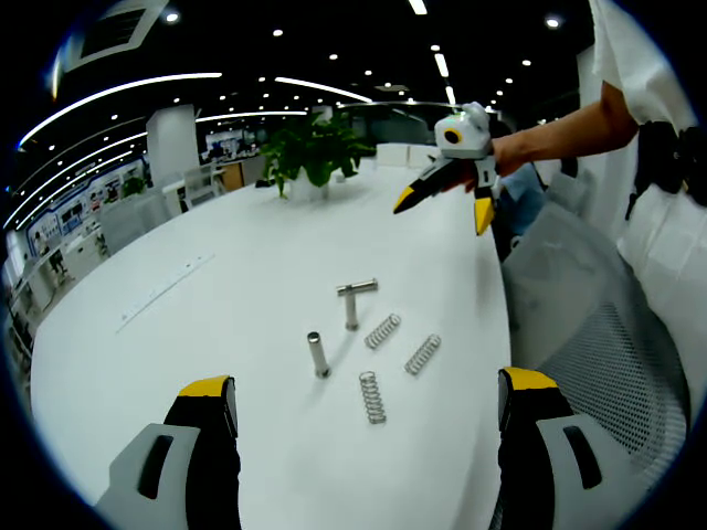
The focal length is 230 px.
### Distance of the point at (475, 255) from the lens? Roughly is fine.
43cm.

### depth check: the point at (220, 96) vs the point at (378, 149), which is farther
The point at (220, 96).

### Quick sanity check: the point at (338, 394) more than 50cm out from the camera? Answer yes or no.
No.

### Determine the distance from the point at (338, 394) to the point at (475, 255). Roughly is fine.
37cm.

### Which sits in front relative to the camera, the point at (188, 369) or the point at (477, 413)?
The point at (477, 413).

